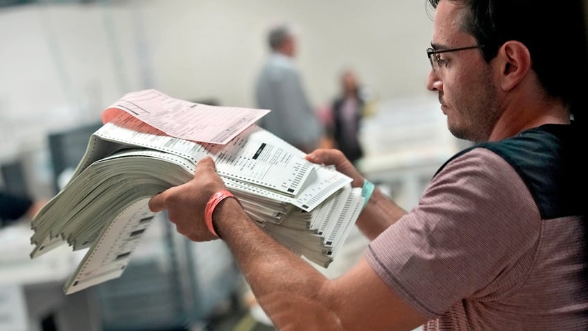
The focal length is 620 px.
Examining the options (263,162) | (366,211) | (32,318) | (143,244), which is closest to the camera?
(263,162)

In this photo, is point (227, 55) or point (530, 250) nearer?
point (530, 250)

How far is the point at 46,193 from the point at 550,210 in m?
2.14

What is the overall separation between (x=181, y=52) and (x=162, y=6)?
22.6 inches

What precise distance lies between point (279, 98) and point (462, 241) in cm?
272

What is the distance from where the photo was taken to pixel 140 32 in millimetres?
4270

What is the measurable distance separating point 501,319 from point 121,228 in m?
0.61

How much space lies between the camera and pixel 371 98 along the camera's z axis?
5078mm

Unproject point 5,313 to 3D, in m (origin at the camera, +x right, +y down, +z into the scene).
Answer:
(-0.94, 0.48, 2.04)

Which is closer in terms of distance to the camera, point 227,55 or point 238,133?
point 238,133

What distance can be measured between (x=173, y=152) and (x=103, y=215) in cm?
18

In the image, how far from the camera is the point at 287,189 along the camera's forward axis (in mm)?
915

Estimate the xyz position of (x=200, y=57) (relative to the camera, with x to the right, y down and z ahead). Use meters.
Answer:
(-0.83, -0.95, 5.49)

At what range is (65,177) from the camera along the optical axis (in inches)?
83.6

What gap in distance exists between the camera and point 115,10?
363cm

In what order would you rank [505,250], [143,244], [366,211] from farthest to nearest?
[143,244], [366,211], [505,250]

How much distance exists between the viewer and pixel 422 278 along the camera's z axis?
2.58 ft

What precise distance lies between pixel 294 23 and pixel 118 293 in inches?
139

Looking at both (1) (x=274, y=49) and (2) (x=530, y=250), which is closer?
(2) (x=530, y=250)

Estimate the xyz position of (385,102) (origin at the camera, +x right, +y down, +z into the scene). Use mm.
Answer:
(813, -562, 5566)

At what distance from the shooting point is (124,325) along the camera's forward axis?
2.98 metres

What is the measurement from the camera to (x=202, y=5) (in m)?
5.39

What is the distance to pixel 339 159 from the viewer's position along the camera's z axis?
1.19 metres
